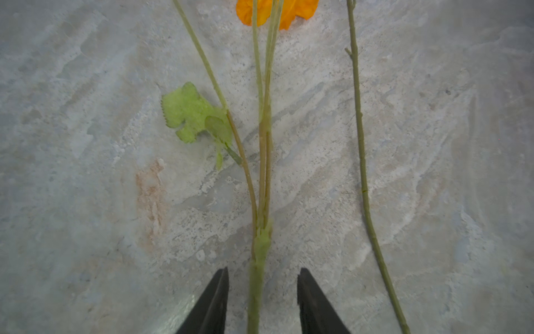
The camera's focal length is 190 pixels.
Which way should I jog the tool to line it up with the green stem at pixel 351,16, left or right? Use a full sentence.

The green stem at pixel 351,16 lies to the gripper's right.

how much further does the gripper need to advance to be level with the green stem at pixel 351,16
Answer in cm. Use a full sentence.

Ignoring sideways offset, the green stem at pixel 351,16 is ahead of the fingertips along the gripper's pointing direction by 17.0 centimeters.

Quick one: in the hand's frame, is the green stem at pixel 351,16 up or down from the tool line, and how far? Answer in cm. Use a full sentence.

For the arm to point straight at the green stem at pixel 351,16, its up/down shift in the gripper's frame is 13.4 centimeters up.

